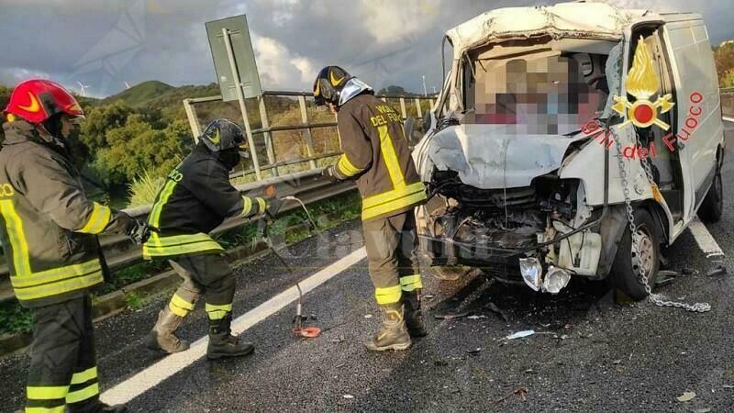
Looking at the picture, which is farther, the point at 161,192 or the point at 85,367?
the point at 161,192

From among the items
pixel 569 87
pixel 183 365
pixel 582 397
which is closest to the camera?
pixel 582 397

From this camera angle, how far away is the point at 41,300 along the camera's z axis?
278 centimetres

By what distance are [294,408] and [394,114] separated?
6.24ft

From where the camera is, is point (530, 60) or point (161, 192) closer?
point (161, 192)

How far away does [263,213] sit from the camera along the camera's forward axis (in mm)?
3961

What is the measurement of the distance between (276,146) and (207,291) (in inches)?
201

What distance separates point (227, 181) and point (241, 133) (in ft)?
1.17

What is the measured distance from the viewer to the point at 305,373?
10.6ft

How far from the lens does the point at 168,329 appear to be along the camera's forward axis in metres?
3.65

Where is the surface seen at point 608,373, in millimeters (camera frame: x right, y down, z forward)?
(1239, 853, 2924)

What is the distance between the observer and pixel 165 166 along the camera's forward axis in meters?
7.16

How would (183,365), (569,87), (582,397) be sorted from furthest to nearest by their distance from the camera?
(569,87) > (183,365) > (582,397)

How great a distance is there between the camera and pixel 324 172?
12.2ft

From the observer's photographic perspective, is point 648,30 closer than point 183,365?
No

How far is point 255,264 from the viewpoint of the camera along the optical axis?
5613 mm

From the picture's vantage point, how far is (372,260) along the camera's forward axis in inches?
144

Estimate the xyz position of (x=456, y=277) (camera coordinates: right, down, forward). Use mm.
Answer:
(728, 579, 4645)

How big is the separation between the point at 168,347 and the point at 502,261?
2215 millimetres

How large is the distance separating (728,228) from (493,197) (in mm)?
2942

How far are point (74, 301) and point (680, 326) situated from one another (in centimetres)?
338

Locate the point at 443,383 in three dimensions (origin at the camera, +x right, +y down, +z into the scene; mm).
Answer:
(402, 927, 2996)

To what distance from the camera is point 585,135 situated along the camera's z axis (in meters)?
3.75
